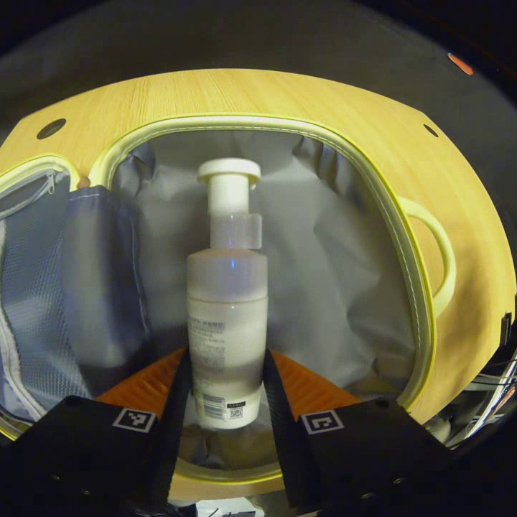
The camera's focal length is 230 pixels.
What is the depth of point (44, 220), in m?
0.145
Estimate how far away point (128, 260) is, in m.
0.150
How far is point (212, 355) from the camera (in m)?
0.108
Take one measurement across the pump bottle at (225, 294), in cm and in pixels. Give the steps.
Physical span ≈ 4.1 cm
Opposite edges: (187, 294), (268, 294)
Span in the image = 268 - 187 = 81 px
